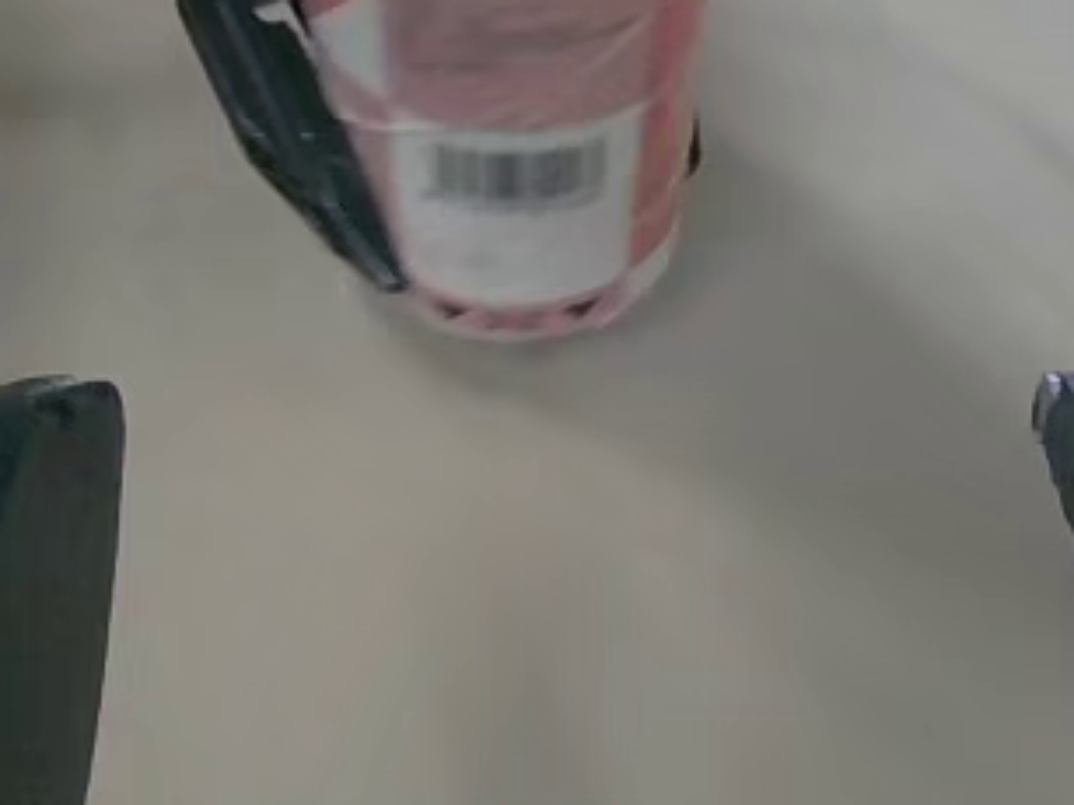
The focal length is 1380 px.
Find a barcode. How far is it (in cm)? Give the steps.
Position in the image: (557, 180)
Edges: (431, 180), (606, 172)
Size in pixels = √((606 − 431)² + (180 − 172)²) = 175 px
Real size ≈ 2.7 cm
Depth = focal length × real size ÷ size in pixels = 1380 × 2.7 ÷ 175 = 21.3 cm
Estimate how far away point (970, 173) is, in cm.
31.1
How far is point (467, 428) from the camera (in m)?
0.235
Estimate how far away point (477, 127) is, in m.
0.206
